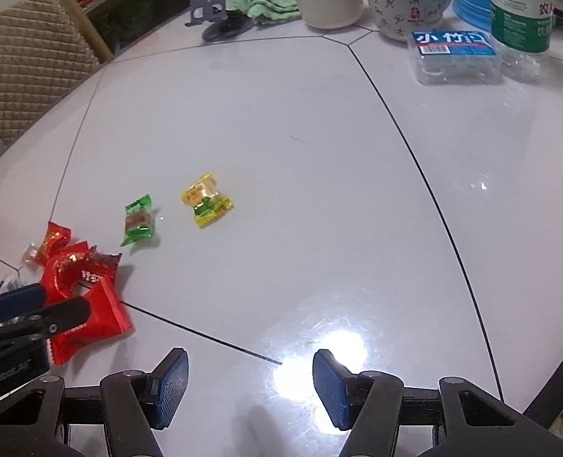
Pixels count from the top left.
the point at 44,48 depth:
900 millimetres
the point at 132,8 depth:
1172 millimetres
the point at 88,32 depth:
865 millimetres
the point at 5,137 depth:
962 millimetres
the point at 209,253 depth:
280 millimetres
the point at 37,257 depth:
312 millimetres
